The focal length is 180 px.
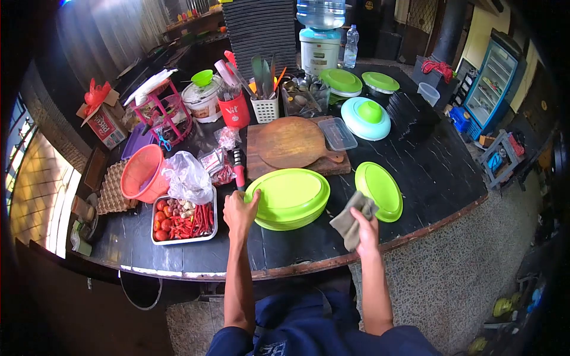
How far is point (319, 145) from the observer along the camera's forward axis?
658 mm

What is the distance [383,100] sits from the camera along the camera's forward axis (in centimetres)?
85.7

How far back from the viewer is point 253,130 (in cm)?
72.8

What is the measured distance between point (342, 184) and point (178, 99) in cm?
83.5

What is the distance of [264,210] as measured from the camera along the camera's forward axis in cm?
48.2

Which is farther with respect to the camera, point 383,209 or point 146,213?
point 146,213

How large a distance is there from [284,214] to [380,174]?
378 millimetres

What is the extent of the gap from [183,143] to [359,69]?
1227 millimetres

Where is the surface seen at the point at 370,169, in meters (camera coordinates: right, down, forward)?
(0.305, -0.025, 0.612)

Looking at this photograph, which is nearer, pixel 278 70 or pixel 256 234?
pixel 256 234

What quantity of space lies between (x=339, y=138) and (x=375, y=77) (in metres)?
0.505

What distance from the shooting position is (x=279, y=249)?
0.527 metres

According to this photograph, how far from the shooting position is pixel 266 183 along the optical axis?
51.7 centimetres

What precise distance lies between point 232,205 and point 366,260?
14.47 inches

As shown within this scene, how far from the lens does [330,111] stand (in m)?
0.834

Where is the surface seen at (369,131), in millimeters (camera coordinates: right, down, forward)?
(343, -188, 684)

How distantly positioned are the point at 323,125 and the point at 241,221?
0.511 m

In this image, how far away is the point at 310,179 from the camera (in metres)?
0.515

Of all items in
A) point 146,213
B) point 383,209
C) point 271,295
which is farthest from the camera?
point 146,213

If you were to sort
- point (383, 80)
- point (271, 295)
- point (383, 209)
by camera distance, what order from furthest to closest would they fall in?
1. point (383, 80)
2. point (383, 209)
3. point (271, 295)

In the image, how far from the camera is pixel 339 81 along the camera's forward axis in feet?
2.539

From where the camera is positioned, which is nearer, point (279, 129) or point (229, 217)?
point (229, 217)

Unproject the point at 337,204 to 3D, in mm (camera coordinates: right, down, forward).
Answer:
(172, 95, 595)
